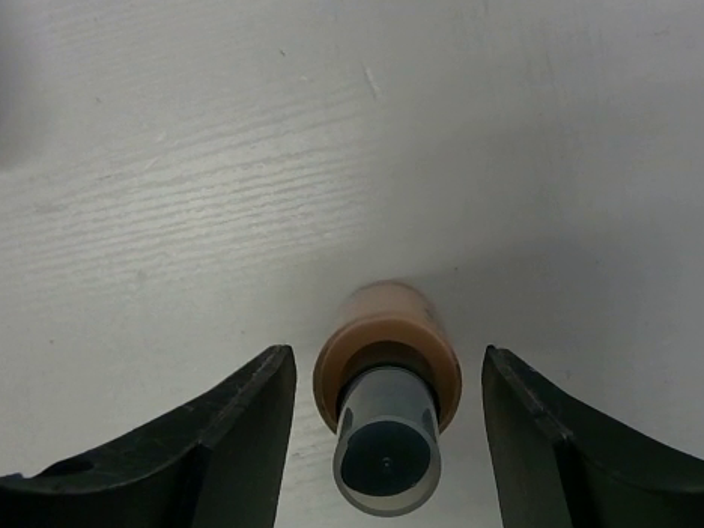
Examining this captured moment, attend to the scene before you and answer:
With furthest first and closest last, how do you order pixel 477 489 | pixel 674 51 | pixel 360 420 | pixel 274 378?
1. pixel 477 489
2. pixel 674 51
3. pixel 274 378
4. pixel 360 420

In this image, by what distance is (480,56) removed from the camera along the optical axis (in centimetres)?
18.1

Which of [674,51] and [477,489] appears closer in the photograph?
[674,51]

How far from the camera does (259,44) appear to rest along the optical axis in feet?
0.604

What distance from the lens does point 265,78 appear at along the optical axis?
0.607 feet

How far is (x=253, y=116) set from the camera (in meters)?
0.187

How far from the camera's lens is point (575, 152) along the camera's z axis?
183mm

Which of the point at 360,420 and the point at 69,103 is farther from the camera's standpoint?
the point at 69,103

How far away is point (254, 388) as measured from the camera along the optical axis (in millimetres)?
113

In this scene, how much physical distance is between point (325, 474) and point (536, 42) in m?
0.155

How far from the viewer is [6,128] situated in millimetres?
191

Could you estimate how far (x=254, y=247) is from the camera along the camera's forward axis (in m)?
0.192

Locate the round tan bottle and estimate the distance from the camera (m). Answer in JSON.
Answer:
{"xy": [379, 348], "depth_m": 0.134}

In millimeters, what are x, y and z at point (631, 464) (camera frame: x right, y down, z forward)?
(35, 25, 72)

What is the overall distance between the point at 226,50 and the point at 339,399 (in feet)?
0.376

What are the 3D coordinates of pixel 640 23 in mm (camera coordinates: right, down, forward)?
(88, -74, 177)

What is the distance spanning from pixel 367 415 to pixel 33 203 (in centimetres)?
14.5
